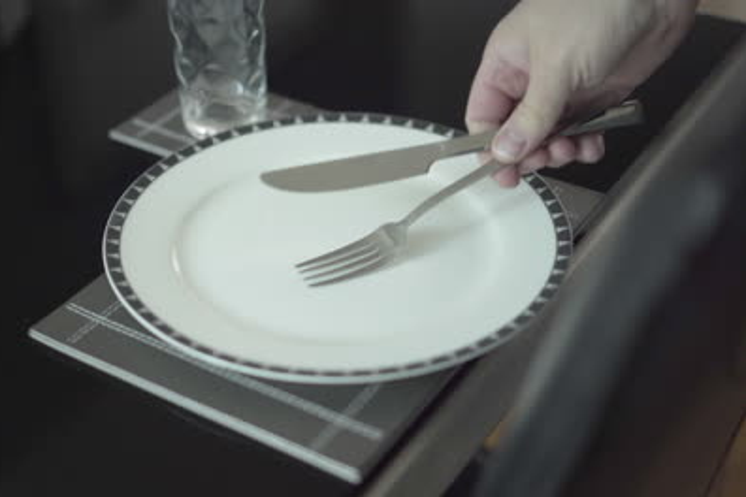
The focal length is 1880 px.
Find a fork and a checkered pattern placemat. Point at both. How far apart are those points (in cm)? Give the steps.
Fork: at (398, 230), depth ≈ 106.9 cm
Checkered pattern placemat: at (234, 394), depth ≈ 98.7 cm
Offset across the image ≈ 12.5 cm
Depth offset = 106.9 - 98.7 = 8.2 cm
Straight-line distance = sqrt(offset across the image^2 + depth offset^2) = sqrt(12.5^2 + 8.2^2) = 14.9 cm
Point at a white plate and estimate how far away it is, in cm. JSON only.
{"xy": [259, 234], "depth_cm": 108.4}
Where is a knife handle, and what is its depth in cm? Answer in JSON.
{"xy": [586, 127], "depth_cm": 113.6}
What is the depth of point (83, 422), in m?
0.99
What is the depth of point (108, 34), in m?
1.34
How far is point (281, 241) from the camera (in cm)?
107.6
